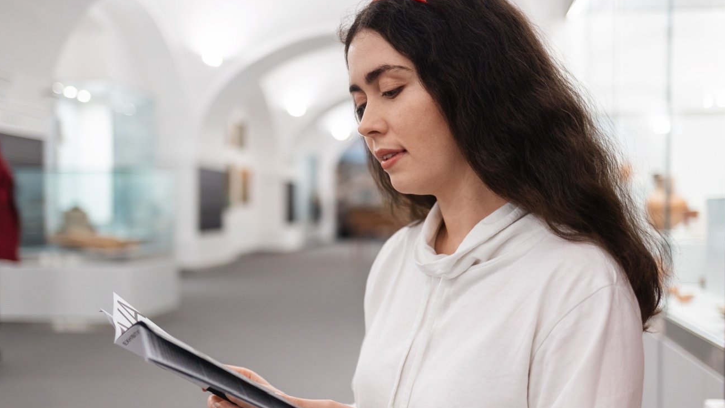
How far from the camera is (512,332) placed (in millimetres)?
1159

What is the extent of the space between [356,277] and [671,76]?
9.12 meters

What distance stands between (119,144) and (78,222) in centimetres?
498

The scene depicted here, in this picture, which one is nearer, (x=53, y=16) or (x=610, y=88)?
(x=610, y=88)

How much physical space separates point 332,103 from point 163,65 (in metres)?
8.19

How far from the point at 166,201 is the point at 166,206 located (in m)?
0.06

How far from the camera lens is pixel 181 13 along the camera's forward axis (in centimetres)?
1243

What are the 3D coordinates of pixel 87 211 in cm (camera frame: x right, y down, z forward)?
(-302, 8, 705)

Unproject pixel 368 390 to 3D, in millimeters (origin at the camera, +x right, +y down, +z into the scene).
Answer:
(12, 411, 1416)

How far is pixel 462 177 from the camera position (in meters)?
1.36

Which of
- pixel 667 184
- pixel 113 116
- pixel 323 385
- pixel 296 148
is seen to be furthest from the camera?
pixel 296 148

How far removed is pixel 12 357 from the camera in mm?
5367

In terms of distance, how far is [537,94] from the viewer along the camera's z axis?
4.10ft

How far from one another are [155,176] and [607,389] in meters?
7.26

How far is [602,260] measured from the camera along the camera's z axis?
45.4 inches

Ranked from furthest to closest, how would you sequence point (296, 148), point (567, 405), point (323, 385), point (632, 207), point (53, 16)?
point (296, 148) > point (53, 16) > point (323, 385) > point (632, 207) > point (567, 405)

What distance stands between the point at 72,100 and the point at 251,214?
350 inches

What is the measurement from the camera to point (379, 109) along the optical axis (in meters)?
1.29

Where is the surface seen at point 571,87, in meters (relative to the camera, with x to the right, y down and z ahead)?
(0.42, -0.24, 1.32)

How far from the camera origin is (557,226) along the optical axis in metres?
1.23

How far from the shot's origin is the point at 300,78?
19.0 meters

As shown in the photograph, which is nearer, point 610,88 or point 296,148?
point 610,88

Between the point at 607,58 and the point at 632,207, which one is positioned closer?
the point at 632,207
